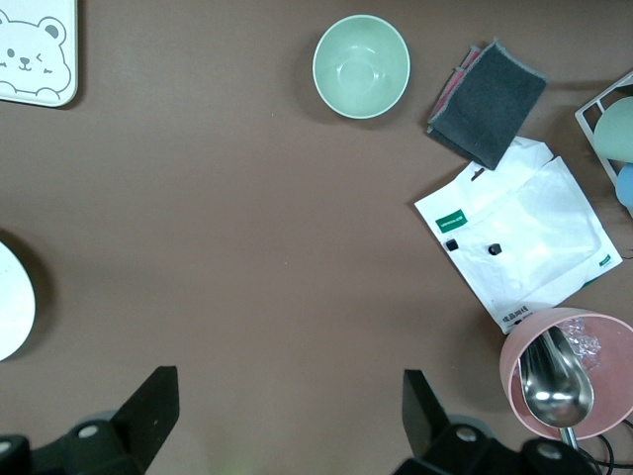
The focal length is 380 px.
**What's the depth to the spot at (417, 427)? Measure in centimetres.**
About 12.4 centimetres.

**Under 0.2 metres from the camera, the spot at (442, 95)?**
No.

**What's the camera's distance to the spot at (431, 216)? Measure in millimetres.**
About 557 millimetres.

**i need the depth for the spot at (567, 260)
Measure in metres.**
About 0.575 metres.

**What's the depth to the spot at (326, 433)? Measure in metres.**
About 0.640 metres.

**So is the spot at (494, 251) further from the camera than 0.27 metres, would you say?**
Yes.

